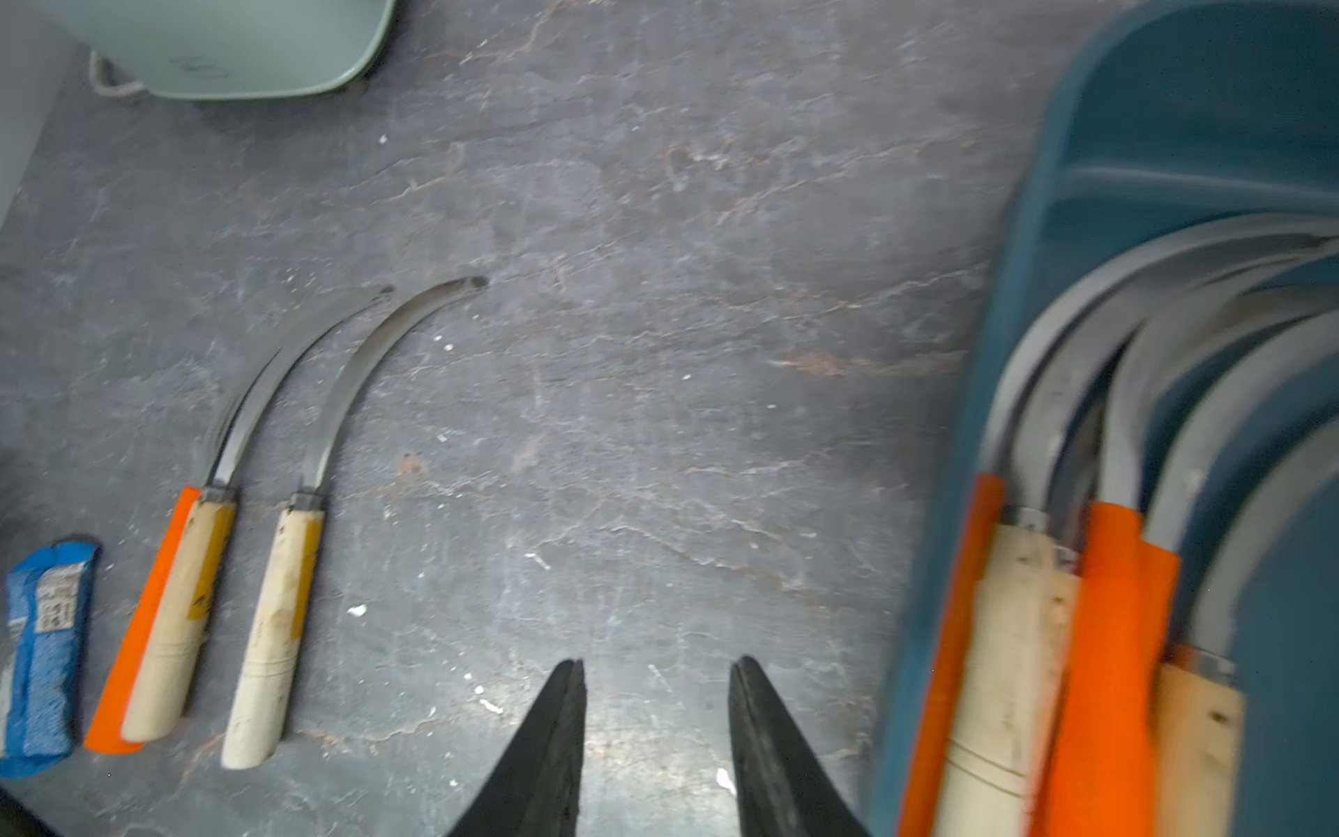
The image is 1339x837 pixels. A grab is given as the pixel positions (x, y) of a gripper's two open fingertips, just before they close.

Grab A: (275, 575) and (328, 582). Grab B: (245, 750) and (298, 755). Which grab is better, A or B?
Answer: A

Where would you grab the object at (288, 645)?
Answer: [[259, 572], [337, 631]]

